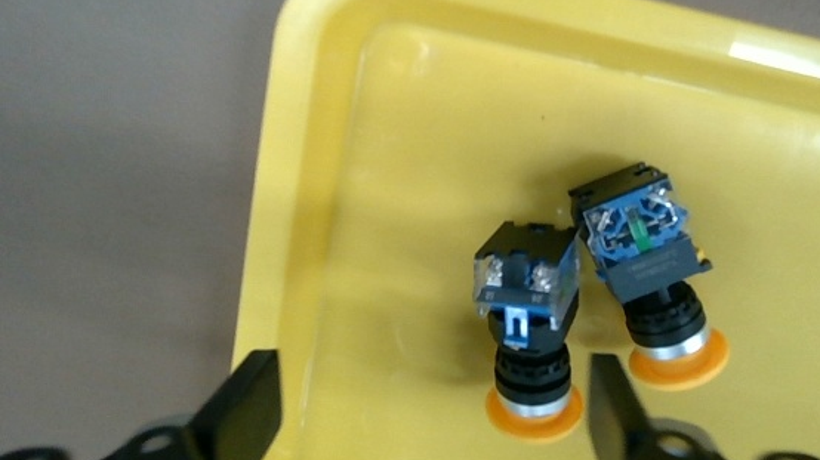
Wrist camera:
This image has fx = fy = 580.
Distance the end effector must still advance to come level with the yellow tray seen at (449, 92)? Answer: 64 millimeters
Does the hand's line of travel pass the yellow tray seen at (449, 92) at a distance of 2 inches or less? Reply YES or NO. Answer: NO
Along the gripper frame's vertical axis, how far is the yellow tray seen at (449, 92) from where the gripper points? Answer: up 79 millimeters
